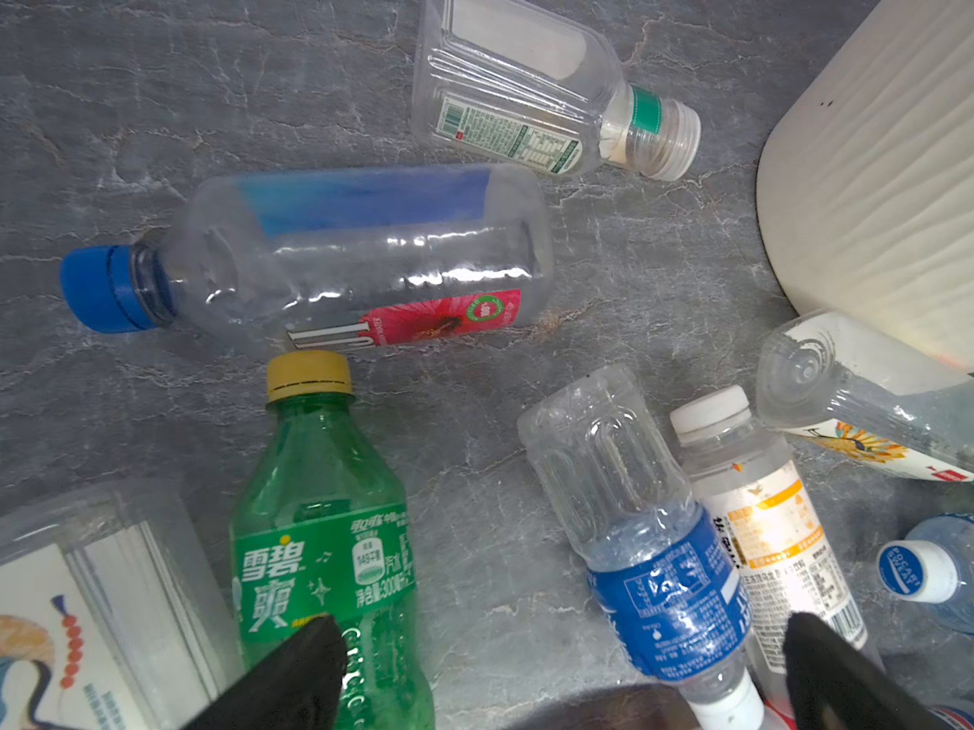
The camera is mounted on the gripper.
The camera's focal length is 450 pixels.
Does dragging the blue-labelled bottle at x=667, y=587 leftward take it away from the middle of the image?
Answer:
no
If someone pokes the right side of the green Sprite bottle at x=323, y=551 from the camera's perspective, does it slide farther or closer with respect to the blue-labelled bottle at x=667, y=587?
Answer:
farther
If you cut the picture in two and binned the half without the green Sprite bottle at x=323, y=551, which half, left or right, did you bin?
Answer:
right
